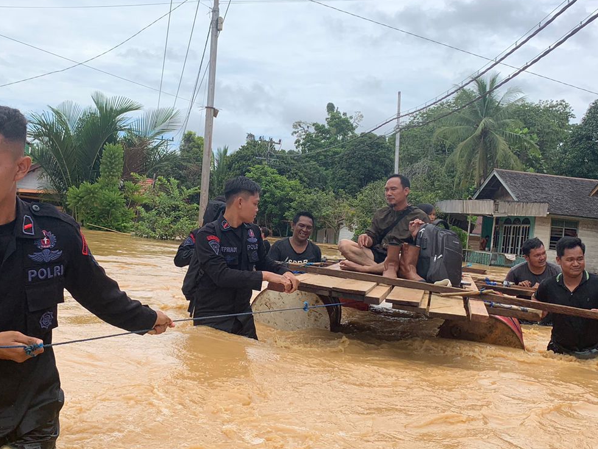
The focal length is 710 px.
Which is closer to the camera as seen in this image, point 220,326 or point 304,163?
point 220,326

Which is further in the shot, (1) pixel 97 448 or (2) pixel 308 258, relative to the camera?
(2) pixel 308 258

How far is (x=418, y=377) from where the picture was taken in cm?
562

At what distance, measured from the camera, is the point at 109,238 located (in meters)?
22.6

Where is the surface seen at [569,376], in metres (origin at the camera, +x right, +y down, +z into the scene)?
(2.31, 1.30, 6.29)

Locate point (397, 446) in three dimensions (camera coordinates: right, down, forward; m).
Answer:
(0.51, 1.15, 3.73)

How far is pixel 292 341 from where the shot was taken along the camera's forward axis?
6758 millimetres

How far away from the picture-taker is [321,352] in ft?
20.7

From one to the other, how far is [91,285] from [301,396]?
2118 millimetres

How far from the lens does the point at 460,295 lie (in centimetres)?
637

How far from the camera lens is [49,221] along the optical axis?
8.81ft

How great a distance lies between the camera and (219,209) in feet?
23.3

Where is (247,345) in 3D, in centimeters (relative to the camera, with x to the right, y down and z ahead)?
(-41, 96, 563)

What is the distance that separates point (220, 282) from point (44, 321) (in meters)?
2.62

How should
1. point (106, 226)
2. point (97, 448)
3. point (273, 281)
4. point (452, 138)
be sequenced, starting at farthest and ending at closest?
1. point (452, 138)
2. point (106, 226)
3. point (273, 281)
4. point (97, 448)

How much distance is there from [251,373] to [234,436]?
4.52 ft

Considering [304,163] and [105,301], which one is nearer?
[105,301]

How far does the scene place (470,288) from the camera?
684 cm

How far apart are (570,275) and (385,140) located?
3319 centimetres

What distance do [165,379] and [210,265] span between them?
96 cm

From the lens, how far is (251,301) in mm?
8084

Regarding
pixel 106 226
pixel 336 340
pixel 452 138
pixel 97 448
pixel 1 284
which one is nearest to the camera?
pixel 1 284

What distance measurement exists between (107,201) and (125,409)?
74.9 feet
